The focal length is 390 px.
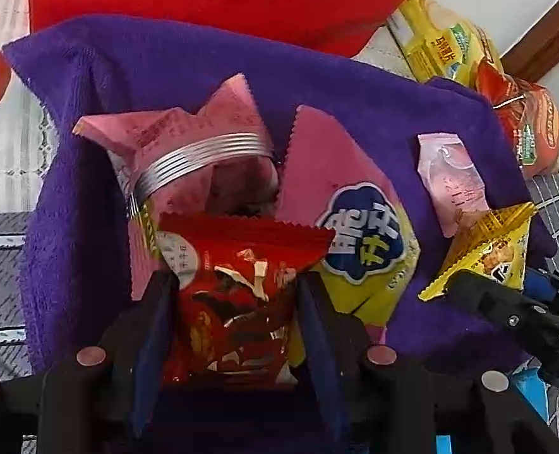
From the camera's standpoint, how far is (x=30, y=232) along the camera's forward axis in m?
0.118

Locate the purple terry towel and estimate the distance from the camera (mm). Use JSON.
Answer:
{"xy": [93, 263], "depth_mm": 127}

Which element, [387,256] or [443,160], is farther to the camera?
[443,160]

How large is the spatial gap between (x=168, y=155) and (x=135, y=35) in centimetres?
8.5

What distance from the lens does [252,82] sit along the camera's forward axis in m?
0.206

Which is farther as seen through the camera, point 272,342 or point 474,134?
point 474,134

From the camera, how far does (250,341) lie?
11.5cm

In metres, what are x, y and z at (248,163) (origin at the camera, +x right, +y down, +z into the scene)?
(-0.011, -0.023, 0.138)

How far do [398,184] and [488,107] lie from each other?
13.8 cm

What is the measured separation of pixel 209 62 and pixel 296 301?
13.7 centimetres

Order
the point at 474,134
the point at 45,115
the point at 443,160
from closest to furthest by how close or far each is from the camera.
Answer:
the point at 45,115, the point at 443,160, the point at 474,134

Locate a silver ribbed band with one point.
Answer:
[194, 156]

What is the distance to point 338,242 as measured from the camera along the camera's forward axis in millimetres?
138

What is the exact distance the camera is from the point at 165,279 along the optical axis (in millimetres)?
110

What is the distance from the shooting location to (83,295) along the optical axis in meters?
0.117

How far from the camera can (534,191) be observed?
14.91 inches

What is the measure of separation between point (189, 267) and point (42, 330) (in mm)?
53

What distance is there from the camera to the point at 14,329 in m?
0.123

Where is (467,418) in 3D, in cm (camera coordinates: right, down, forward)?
(4.2, 4.3, 7.1)
